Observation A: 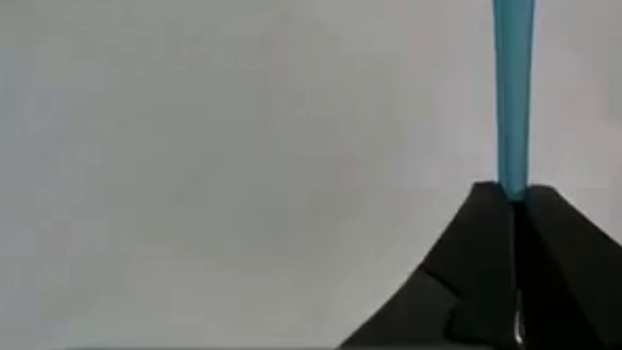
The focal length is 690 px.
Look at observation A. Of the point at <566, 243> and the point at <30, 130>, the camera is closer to the point at <566, 243>.
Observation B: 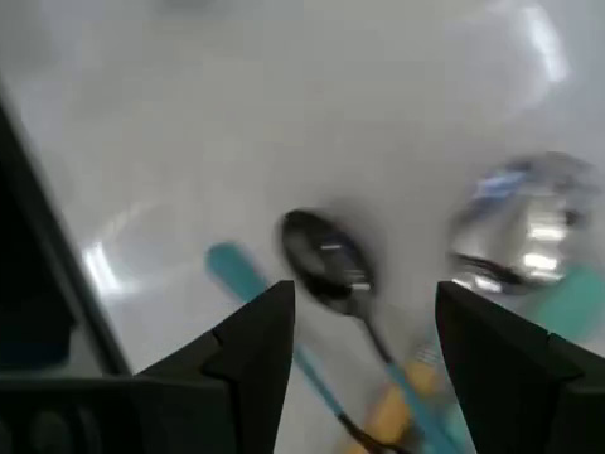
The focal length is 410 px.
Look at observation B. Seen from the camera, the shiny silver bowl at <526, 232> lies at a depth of 6.4 inches.
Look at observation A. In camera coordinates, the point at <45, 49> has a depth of 11.6 inches.
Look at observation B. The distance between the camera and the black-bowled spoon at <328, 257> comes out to 7.5 inches.
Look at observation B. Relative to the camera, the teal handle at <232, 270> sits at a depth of 8.3 inches.
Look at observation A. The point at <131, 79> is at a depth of 11.6 inches.
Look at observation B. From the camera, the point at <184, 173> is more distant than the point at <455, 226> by 1.6 inches.
